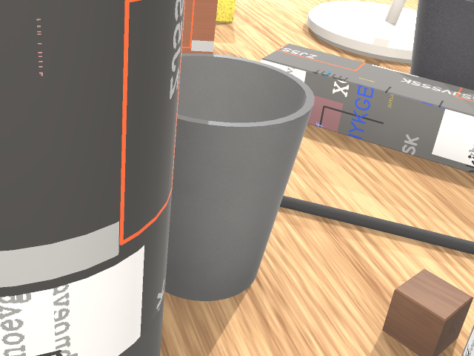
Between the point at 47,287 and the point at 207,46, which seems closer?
the point at 47,287

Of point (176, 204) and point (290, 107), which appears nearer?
point (176, 204)

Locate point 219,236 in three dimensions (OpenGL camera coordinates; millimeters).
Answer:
(-6, -21, -219)

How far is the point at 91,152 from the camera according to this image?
12.2 cm

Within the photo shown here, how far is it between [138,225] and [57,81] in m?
0.045

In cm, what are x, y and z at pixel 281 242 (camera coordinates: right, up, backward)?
(2.1, -3.0, -28.0)

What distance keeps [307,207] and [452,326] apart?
0.098m

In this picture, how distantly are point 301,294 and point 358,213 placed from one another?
6.6 centimetres

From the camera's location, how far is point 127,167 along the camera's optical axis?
13.2 cm

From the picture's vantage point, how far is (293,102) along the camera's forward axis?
0.770 feet

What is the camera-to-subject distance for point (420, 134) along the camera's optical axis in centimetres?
37.0

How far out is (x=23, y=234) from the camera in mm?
123

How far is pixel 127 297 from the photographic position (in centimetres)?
15.1

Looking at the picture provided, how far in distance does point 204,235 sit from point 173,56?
0.095 meters

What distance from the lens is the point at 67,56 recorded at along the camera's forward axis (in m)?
0.109

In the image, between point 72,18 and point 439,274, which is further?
point 439,274

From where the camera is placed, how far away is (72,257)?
5.18 inches
